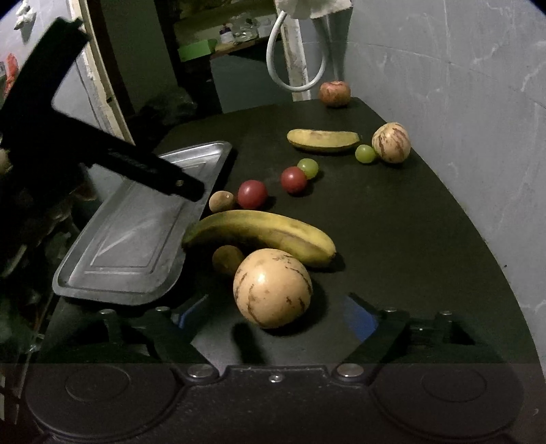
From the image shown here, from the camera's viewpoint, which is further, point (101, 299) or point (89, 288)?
point (89, 288)

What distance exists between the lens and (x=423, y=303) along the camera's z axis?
0.166 meters

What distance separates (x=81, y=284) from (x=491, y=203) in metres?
0.463

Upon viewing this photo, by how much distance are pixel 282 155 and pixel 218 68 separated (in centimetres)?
97.5

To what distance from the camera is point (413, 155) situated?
0.312 m

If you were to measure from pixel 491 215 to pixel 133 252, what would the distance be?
389 millimetres

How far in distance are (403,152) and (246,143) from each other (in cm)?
26.1

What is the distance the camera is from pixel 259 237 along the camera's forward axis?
0.210 meters

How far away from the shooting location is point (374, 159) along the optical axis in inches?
11.97

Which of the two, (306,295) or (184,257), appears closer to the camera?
(306,295)

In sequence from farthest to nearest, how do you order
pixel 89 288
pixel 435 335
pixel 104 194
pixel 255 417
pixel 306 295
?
pixel 104 194, pixel 89 288, pixel 306 295, pixel 435 335, pixel 255 417

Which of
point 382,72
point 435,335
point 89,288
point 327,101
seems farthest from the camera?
point 327,101

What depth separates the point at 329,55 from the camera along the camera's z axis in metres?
0.659

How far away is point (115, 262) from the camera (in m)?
0.261

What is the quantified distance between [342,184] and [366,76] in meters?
0.349

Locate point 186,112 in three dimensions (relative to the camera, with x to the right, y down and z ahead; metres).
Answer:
(-0.646, -0.880, 1.600)

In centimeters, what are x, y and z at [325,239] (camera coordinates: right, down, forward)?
(3.8, 0.4, 19.3)

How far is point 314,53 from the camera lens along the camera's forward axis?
0.671m

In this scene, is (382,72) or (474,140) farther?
(382,72)

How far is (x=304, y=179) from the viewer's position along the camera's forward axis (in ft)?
0.898

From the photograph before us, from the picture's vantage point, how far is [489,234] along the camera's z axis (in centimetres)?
18.6

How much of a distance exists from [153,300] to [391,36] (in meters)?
0.474

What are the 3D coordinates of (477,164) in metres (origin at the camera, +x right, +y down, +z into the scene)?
(0.203, -0.071, 0.189)
